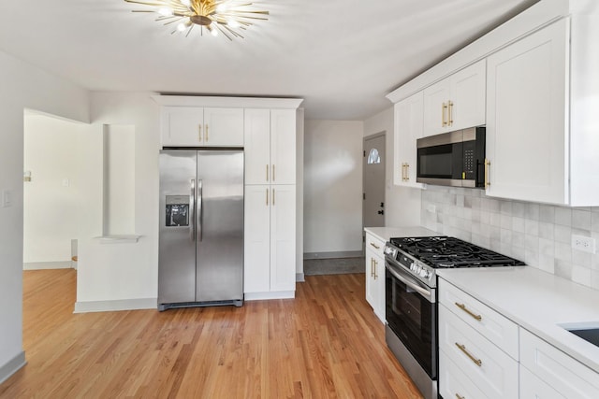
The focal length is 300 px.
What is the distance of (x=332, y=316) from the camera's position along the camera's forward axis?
3.27 m

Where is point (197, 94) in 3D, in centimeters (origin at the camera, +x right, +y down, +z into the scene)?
(-120, -122, 355)

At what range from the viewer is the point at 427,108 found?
2.64 metres

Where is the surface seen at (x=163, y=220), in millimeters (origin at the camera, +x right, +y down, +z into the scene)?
(-1509, 239, 3365)

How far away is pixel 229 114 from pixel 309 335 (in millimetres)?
2541

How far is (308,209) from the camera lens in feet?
17.6

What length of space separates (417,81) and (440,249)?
1.49 m

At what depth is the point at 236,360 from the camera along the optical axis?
2494 millimetres

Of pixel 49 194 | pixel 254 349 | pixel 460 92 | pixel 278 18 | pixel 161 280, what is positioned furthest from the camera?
pixel 49 194

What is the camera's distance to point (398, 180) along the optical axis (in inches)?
127

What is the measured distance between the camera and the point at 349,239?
5.48 m

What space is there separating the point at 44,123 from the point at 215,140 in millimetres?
3150

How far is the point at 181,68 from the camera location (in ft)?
8.78

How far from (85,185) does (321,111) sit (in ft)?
10.4

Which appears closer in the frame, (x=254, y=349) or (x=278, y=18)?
(x=278, y=18)

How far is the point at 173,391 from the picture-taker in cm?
212

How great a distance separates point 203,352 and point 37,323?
1.90m

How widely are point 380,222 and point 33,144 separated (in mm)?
5465

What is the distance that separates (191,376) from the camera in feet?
7.50

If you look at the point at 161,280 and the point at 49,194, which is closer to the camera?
the point at 161,280

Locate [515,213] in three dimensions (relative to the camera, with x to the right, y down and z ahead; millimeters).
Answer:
(1507, 98, 2121)

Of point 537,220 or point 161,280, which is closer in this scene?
point 537,220

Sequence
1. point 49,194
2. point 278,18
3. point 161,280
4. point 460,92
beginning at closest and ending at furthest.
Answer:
point 278,18 → point 460,92 → point 161,280 → point 49,194
